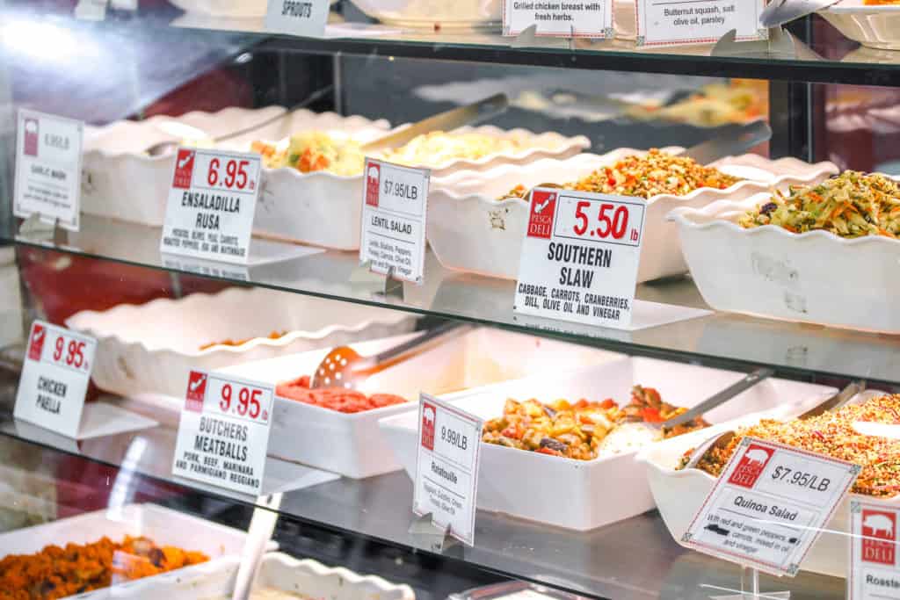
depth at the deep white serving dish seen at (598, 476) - 1.48 meters.
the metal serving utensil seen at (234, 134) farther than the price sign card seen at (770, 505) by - 0.57 meters.
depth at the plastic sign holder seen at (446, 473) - 1.48 meters.
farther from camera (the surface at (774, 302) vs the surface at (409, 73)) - The surface at (409, 73).
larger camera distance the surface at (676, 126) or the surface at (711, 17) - The surface at (676, 126).
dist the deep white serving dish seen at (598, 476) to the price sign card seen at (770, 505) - 0.16 meters.
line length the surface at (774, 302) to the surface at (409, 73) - 0.72 meters.
